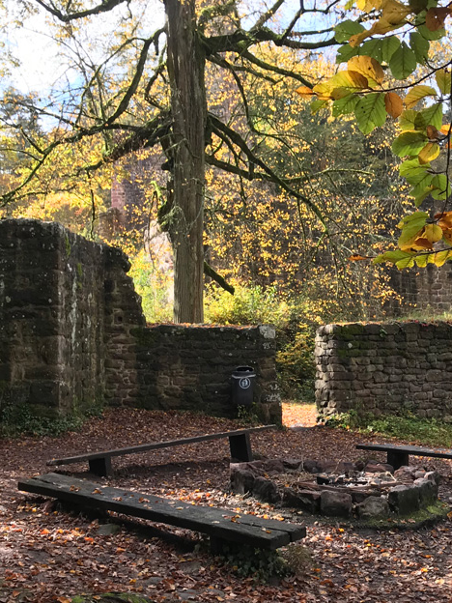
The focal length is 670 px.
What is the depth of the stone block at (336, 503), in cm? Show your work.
Opposite edges: (319, 504), (352, 504)
Physical span ≈ 27.7 cm
Apparent span = 352 - 319 = 33 px
Distance = focal length * physical span / apparent span = 670 * 27.7 / 33 = 562.4 cm
